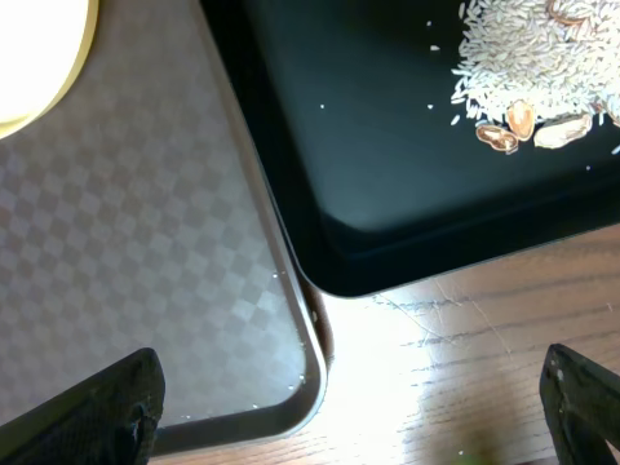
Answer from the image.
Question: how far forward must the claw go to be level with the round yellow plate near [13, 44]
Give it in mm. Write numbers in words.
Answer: one hundred eighty-two millimetres

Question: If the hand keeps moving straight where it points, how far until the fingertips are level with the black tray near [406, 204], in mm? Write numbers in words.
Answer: one hundred forty-four millimetres

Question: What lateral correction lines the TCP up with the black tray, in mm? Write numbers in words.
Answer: thirty-three millimetres right

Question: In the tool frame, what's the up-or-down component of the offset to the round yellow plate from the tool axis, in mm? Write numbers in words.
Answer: seventy millimetres up

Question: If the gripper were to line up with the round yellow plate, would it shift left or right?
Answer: left

